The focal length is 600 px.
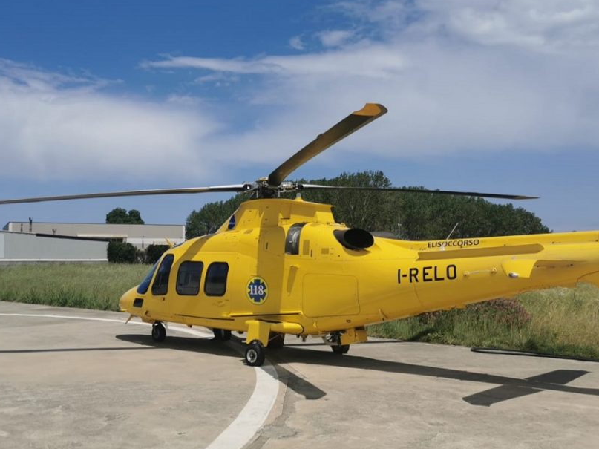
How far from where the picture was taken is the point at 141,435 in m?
6.37

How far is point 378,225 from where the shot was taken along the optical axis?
173 ft

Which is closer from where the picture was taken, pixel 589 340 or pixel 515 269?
pixel 515 269

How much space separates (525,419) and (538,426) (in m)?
0.29

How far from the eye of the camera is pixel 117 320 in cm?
1839

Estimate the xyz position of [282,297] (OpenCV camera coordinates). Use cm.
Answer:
(-31, 132, 1089)

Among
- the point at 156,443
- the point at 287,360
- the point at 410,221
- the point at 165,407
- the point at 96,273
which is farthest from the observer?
the point at 410,221

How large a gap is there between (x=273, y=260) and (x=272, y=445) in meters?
5.29

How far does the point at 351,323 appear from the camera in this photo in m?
10.5

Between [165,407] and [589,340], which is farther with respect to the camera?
[589,340]

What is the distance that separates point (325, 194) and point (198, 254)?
124 ft

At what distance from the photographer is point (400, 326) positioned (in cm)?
1523

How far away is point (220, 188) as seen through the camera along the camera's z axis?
11338mm

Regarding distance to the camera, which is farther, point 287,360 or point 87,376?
point 287,360

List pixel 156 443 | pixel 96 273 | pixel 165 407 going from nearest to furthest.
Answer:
pixel 156 443 → pixel 165 407 → pixel 96 273

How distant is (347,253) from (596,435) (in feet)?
15.8

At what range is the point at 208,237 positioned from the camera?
12512 millimetres

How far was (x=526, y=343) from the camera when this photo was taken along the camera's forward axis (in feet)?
42.3

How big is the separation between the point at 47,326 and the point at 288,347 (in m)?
7.44

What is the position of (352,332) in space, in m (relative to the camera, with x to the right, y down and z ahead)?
(0.97, 1.96, 11.01)

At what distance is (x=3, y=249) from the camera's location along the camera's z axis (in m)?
58.8

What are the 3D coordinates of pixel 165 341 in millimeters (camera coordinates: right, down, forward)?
(-3162, 2757, 14112)

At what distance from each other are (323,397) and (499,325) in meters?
7.22
